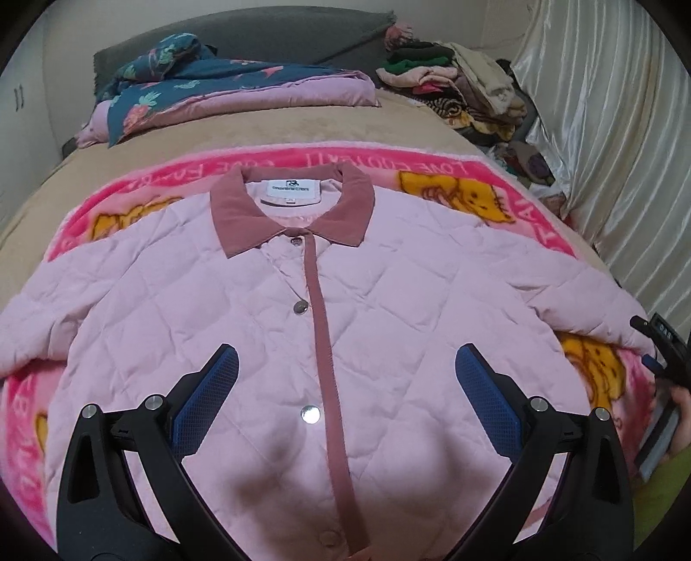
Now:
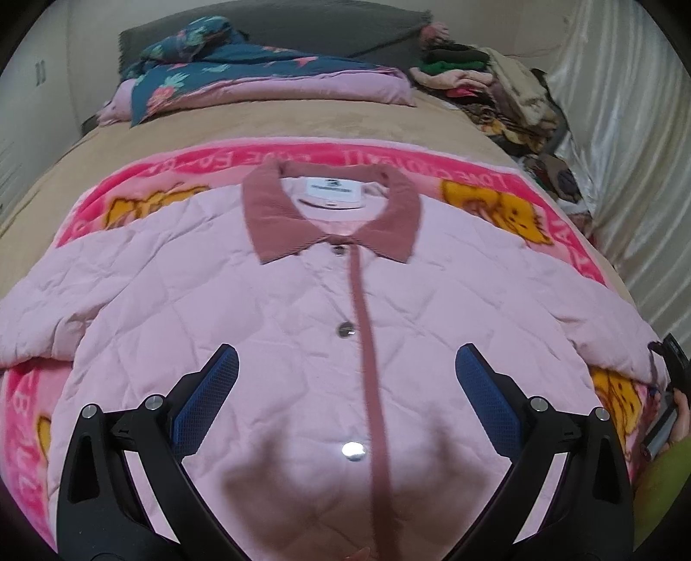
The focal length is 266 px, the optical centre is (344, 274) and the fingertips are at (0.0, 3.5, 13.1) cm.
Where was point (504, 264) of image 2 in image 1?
[457, 241]
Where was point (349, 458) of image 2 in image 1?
[304, 419]
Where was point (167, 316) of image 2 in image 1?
[148, 309]
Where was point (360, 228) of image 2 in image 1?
[316, 219]
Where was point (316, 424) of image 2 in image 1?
[274, 389]
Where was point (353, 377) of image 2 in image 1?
[306, 347]
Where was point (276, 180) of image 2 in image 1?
[240, 185]
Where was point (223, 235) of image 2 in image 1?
[195, 236]
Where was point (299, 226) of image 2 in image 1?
[260, 223]
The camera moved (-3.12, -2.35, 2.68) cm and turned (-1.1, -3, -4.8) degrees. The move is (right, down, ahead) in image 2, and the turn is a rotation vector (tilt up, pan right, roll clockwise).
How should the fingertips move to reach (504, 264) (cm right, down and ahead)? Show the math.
In image 1: (457, 241)
Lens distortion: too large to triangulate
Depth by eye ≈ 28.8 cm
Right of the camera ≈ 19.8 cm
Down from the camera ≈ -1.2 cm
From the fingertips = (right, down, depth) − fingertips = (19.8, -1.2, 28.8) − (0.0, 3.5, 13.1) = (19.8, -4.7, 15.7) cm
If I closed now, would that point be between the fingertips? no
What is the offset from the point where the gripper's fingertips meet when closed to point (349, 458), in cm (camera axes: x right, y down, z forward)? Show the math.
In image 1: (304, 419)
Lens distortion: too large to triangulate
Depth by eye ≈ 14.6 cm
Right of the camera ≈ 0.3 cm
Down from the camera ≈ 12.3 cm
From the fingertips = (right, down, depth) − fingertips = (0.3, 12.3, 14.6) − (0.0, 3.5, 13.1) = (0.3, 8.8, 1.5) cm
If I closed now, would that point be between the fingertips? no
